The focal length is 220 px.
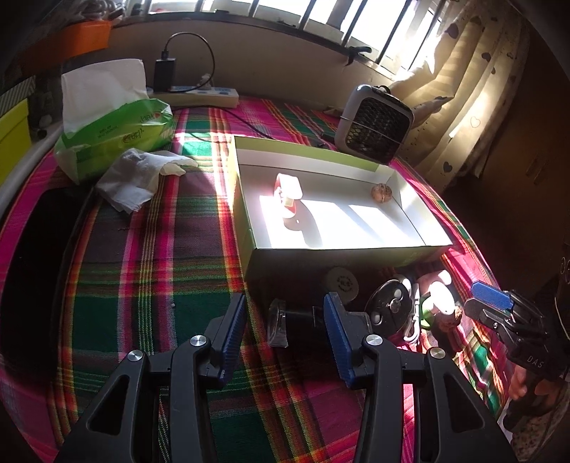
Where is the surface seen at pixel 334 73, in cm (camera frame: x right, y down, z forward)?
(14.6, -49.1, 48.9)

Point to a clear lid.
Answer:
(277, 324)

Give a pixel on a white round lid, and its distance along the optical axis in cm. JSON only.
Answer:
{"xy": [342, 283], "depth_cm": 14.6}

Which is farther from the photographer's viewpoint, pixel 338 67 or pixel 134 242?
pixel 338 67

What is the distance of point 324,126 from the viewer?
43.6 centimetres

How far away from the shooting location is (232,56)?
39.0cm

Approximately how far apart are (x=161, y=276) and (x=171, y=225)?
1.78 inches

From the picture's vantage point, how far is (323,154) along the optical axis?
0.804 ft

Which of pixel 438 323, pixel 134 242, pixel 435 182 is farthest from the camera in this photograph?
pixel 435 182

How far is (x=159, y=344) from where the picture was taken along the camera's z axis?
10.2 cm

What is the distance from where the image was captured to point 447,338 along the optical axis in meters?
0.163

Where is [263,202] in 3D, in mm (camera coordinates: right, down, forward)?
(-19, -37, 200)

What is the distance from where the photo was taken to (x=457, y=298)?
0.679ft

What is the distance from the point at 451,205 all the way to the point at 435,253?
919 mm

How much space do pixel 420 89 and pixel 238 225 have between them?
73.6 cm

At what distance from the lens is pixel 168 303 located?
0.390 ft

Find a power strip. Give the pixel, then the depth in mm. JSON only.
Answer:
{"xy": [205, 94], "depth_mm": 319}

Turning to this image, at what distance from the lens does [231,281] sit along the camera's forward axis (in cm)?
14.3

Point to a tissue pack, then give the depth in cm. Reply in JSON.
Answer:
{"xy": [114, 131], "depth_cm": 15.3}

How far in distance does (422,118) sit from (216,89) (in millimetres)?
565

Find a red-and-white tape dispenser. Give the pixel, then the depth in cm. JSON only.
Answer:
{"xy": [287, 193], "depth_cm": 17.9}

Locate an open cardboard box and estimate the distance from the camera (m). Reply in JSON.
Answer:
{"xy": [342, 254], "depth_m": 0.143}

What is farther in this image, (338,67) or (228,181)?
(338,67)
